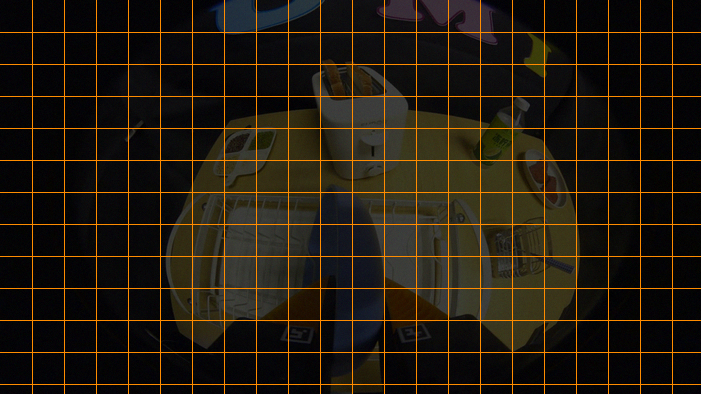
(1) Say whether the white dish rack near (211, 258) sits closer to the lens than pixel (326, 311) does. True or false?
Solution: false
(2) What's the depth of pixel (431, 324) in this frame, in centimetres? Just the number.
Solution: 6.1
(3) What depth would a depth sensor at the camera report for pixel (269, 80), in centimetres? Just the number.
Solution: 40.2
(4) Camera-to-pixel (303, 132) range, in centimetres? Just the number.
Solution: 41.2
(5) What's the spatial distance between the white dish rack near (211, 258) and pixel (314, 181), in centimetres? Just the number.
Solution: 26.8
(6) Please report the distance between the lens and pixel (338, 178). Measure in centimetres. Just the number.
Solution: 35.3
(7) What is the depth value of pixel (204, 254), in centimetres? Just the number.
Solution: 27.3
